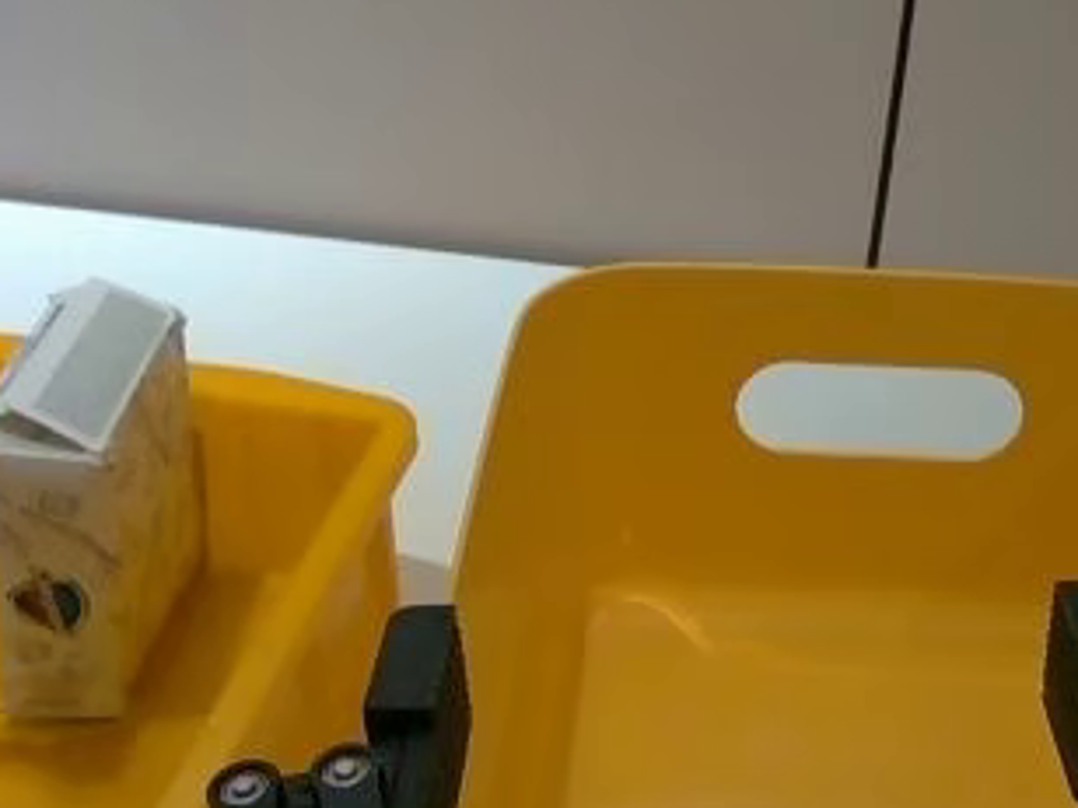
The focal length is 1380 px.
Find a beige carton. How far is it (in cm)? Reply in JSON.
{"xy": [78, 442], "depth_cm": 30.5}
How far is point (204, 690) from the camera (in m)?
0.373
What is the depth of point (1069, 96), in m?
0.450
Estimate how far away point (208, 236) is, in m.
0.544
